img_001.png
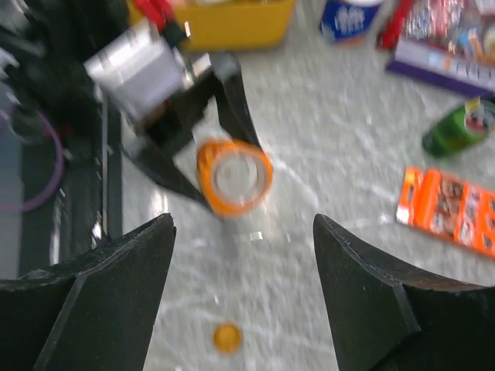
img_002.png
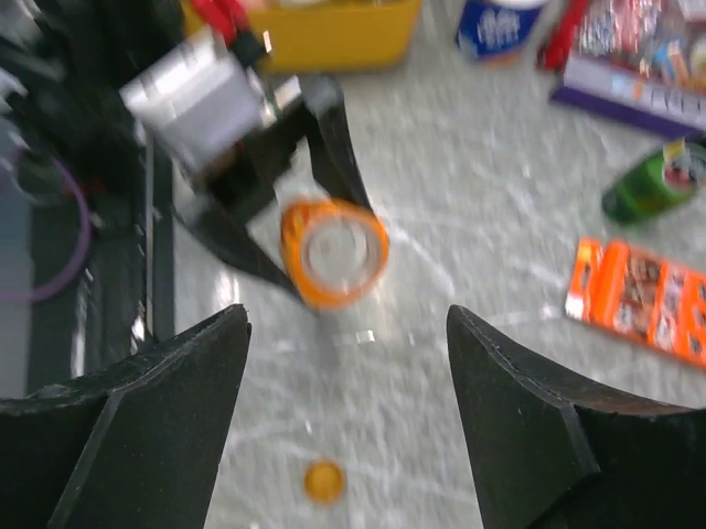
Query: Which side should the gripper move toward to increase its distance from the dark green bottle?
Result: left
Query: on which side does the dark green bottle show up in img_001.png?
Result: right
